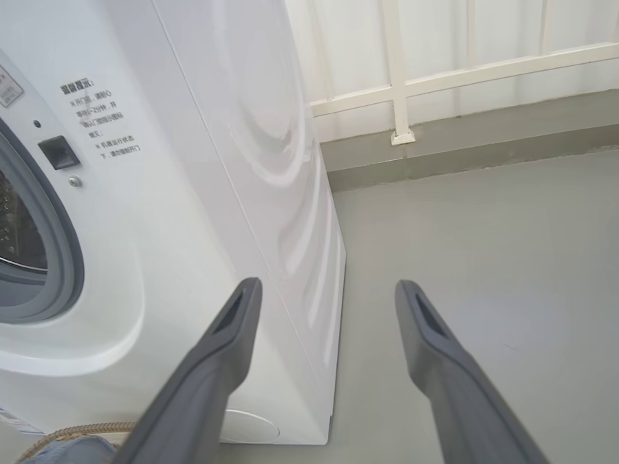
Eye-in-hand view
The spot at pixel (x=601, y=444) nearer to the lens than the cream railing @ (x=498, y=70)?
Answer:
Yes
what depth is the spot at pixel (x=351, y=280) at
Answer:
About 27.8 inches
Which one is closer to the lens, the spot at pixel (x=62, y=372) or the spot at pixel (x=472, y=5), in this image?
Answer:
The spot at pixel (x=62, y=372)
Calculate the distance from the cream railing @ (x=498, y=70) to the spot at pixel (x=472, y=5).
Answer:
About 6.7 inches
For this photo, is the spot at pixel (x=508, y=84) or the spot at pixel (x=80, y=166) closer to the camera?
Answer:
The spot at pixel (x=80, y=166)
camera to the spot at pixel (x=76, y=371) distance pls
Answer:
About 15.6 inches
